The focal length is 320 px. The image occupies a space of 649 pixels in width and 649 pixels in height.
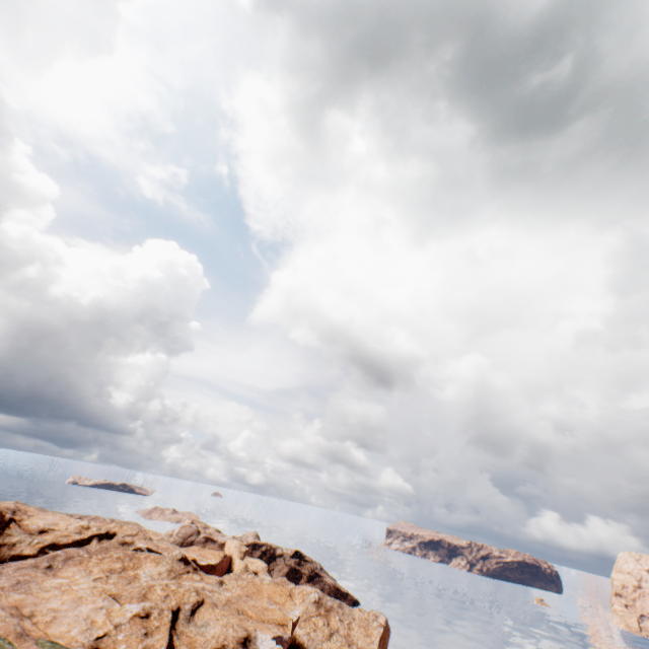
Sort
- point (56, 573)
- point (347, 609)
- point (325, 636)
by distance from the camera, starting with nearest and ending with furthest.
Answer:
point (56, 573), point (325, 636), point (347, 609)

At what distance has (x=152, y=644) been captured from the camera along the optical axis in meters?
30.7

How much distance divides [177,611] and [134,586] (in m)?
11.7

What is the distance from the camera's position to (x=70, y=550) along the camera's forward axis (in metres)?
47.8

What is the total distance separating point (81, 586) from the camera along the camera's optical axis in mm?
37469

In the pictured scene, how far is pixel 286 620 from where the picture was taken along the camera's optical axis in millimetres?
41219

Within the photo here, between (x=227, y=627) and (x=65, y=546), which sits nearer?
(x=227, y=627)

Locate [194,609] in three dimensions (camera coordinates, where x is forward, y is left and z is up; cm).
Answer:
(3775, 1516, -3321)

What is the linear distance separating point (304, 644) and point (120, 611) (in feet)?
109

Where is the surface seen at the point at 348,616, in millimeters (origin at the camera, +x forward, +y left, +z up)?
(60688, -4457, -54524)

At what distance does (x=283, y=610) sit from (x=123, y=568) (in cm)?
2511

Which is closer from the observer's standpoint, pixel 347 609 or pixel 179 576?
pixel 179 576

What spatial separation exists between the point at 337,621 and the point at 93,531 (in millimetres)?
49987

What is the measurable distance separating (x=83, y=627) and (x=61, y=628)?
177 centimetres

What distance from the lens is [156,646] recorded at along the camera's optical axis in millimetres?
30531

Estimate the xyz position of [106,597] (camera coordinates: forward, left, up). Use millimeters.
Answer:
(36500, 24466, -30740)

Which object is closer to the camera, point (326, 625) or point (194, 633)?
point (194, 633)

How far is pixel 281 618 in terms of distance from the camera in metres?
41.4

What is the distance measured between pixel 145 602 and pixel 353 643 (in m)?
37.2

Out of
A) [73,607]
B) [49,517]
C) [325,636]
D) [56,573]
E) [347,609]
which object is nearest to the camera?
[73,607]

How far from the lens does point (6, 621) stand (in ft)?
88.2

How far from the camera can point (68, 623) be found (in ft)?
99.9

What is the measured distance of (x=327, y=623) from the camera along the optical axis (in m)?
57.7
